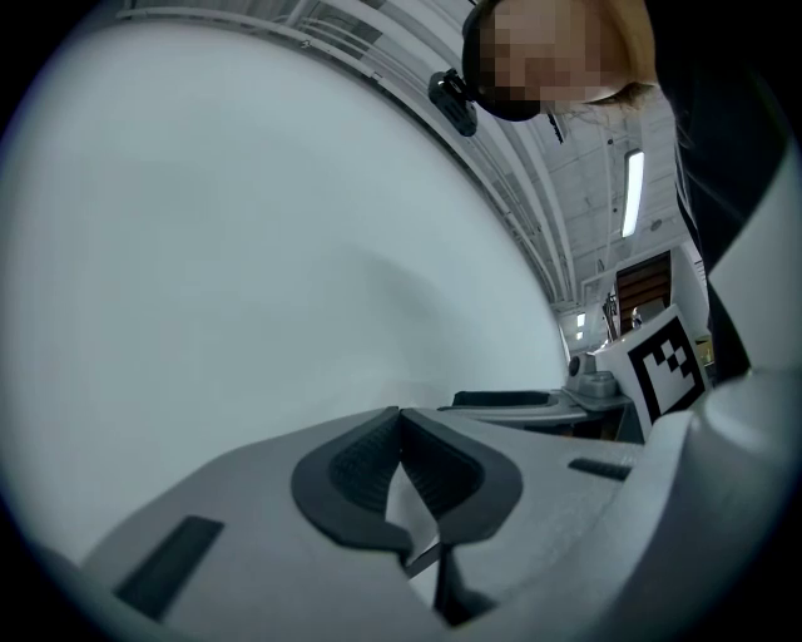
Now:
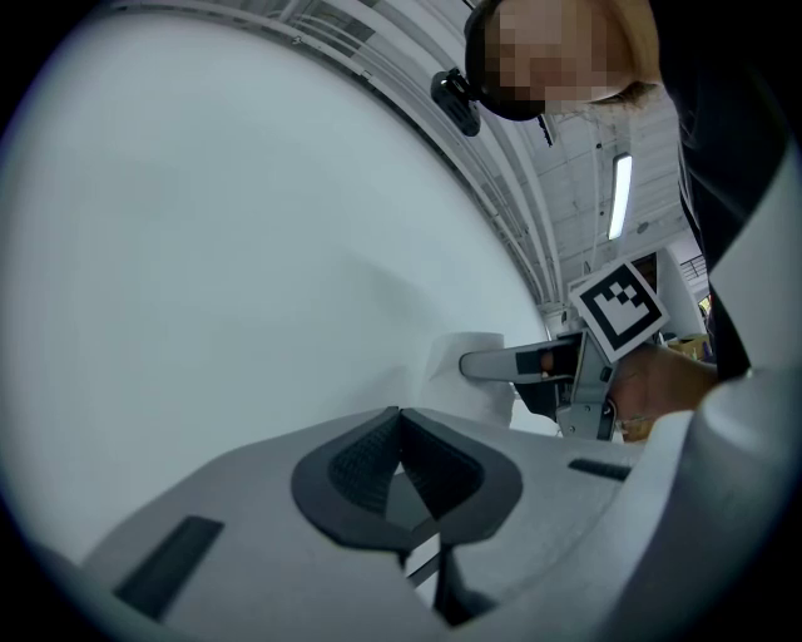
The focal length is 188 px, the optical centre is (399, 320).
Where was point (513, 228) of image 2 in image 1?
[525, 226]
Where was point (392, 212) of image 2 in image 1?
[406, 212]
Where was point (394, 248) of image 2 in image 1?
[408, 248]
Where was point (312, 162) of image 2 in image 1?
[329, 165]
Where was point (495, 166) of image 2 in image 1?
[506, 163]
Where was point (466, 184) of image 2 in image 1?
[478, 182]
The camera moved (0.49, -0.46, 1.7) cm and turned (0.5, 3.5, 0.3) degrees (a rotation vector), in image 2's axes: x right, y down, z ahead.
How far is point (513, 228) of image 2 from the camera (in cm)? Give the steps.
Same point in image 1: (525, 226)
Lens distortion: too large to triangulate
Estimated depth ~ 162.2 cm
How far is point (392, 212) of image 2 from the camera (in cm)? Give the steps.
Same point in image 1: (406, 212)
Lens distortion: too large to triangulate
Estimated depth ~ 36.5 cm
